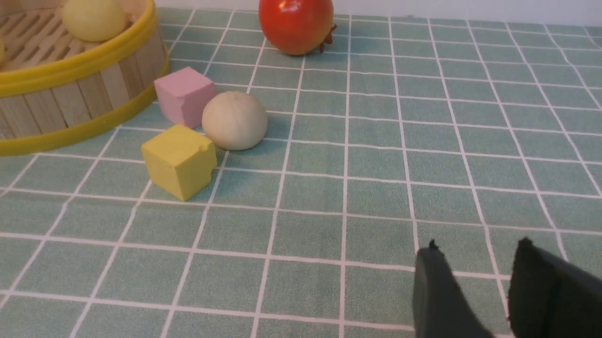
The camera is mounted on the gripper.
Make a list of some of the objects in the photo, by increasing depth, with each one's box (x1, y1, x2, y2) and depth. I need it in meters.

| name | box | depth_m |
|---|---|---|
| yellow cube | [142, 125, 217, 201] | 0.288 |
| yellow wooden basket | [0, 0, 169, 156] | 0.322 |
| pink cube | [154, 67, 217, 129] | 0.346 |
| red pomegranate | [259, 0, 337, 55] | 0.423 |

